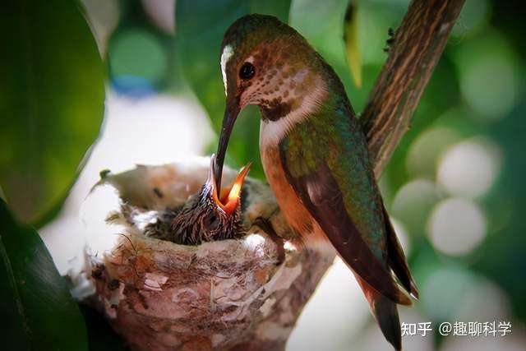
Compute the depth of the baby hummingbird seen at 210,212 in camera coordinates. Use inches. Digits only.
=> 6.6
